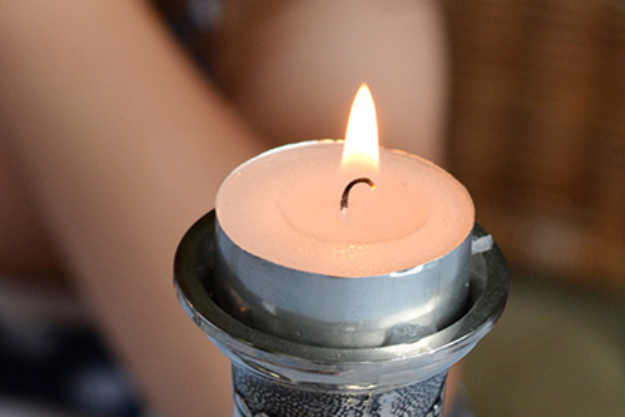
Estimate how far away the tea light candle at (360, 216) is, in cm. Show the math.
Opposite edges: (215, 214), (474, 214)
Real size ~ 3.9 cm
Size in pixels = 474 - 215 = 259 px
Focal length ~ 5460 px
Distance from the camera = focal length * real size / size in pixels = 5460 * 3.9 / 259 = 82.2 cm
